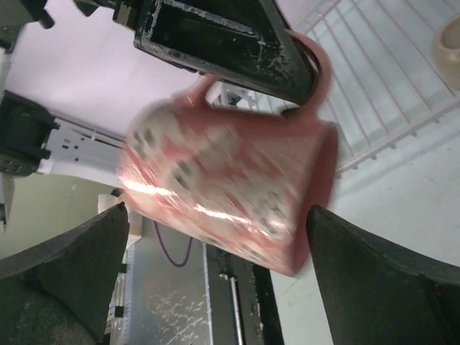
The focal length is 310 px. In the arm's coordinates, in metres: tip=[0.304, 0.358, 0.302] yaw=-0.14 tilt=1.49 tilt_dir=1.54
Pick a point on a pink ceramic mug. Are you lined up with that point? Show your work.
Pink ceramic mug: pixel (227, 170)
Where the gripper would land if lowered straight down: (441, 285)
Offset right in the image ≈ 0.008 m (as if seen from straight overhead; perspective puts the point's pixel left of the landing spot)
Offset up in the image ≈ 0.016 m
Image right, in the arm's axes = (cos(yaw), sin(yaw)) = (cos(-0.14), sin(-0.14)) = (0.990, -0.140)
Image up, in the arm's axes = (-sin(yaw), cos(yaw)) = (0.140, 0.990)
Move = offset right × image right + offset up × image up = 0.008 × (0.990, -0.140) + 0.016 × (0.140, 0.990) = (0.010, 0.015) m
Target = tip + move = (0.304, 0.358) + (0.010, 0.015) = (0.314, 0.373) m
Distance to move = √(0.010² + 0.015²) = 0.018 m
Lined up (within 0.02 m)? 0.018 < 0.02, so yes
